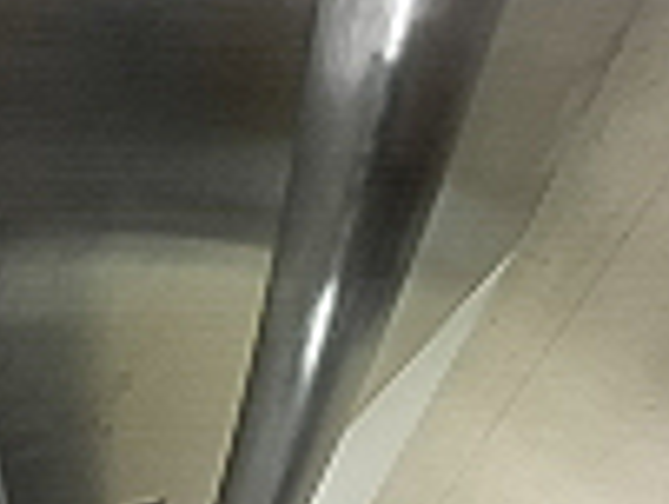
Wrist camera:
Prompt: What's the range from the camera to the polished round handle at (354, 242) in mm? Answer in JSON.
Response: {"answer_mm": 134}

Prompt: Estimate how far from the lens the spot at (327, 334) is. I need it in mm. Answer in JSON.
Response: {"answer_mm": 146}

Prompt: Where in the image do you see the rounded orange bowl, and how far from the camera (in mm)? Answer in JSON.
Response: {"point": null, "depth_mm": null}

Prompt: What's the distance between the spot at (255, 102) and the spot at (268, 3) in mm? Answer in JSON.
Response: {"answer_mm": 22}

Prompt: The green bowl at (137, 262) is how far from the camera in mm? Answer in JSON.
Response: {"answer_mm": null}

